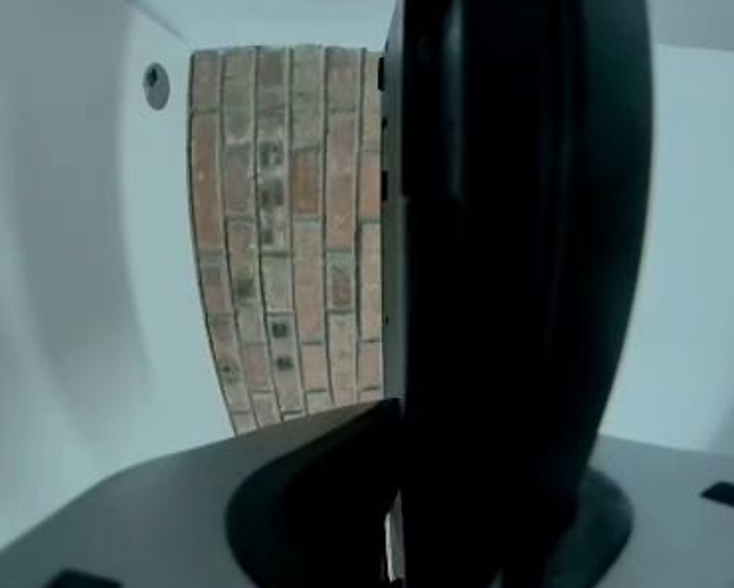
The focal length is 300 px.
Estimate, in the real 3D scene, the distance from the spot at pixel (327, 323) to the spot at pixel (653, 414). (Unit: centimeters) approximately 99.4 centimeters
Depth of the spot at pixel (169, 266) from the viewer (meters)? approximately 0.471 meters
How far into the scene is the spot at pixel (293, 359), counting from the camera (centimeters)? approximately 65.3 centimeters
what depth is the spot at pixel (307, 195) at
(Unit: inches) approximately 20.7 inches
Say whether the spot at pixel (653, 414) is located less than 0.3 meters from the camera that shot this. no
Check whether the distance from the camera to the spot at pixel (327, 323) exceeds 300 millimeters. yes
